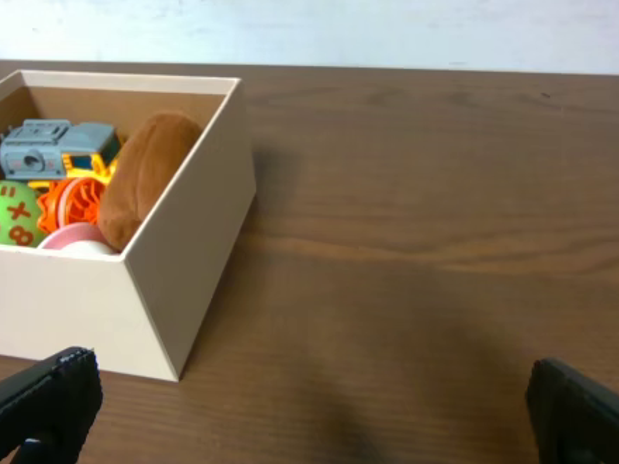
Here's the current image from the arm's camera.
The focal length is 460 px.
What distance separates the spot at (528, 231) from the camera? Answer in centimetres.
35 cm.

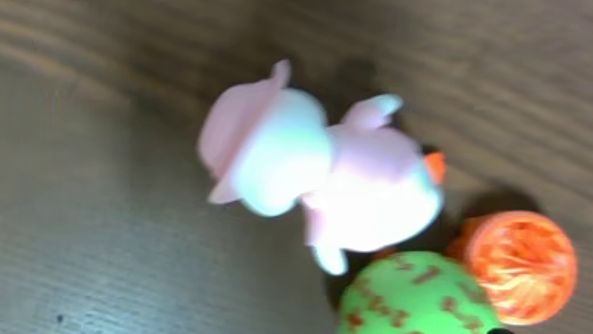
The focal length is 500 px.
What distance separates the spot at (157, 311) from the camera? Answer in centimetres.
22 cm.

